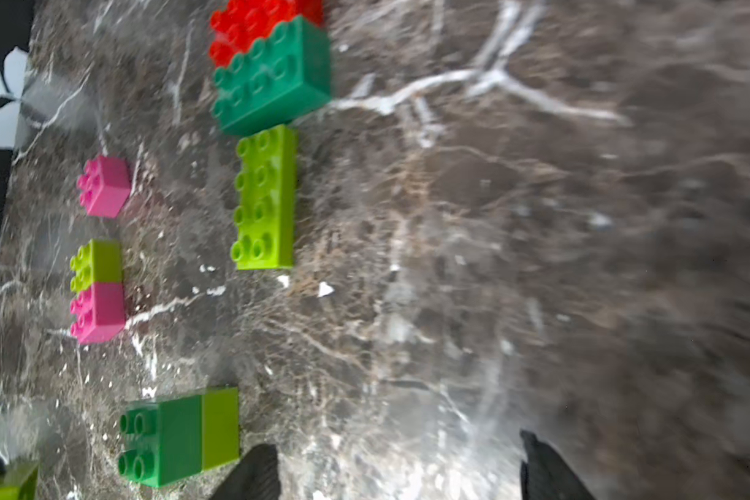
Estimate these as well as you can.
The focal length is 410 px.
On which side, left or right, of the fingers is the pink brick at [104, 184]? left
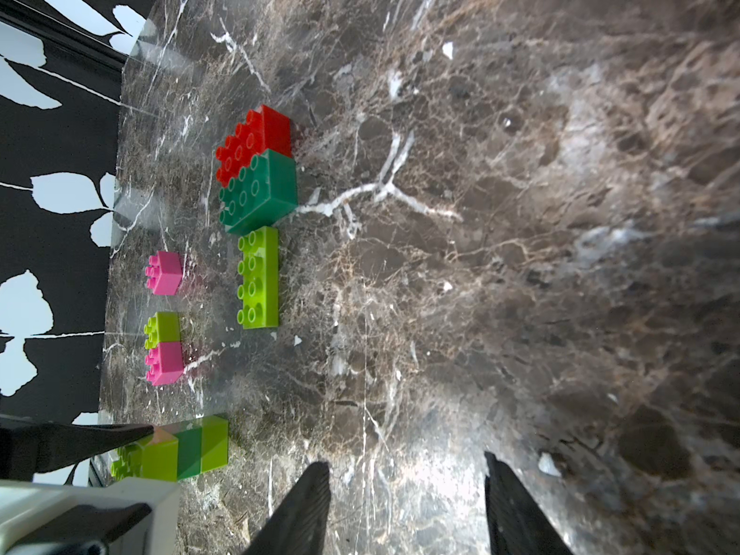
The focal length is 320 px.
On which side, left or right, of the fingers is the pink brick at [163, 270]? left
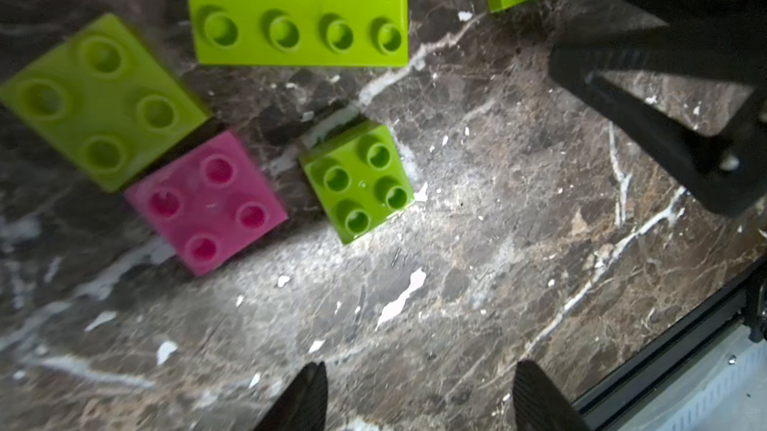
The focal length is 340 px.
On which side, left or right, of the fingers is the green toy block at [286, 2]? left
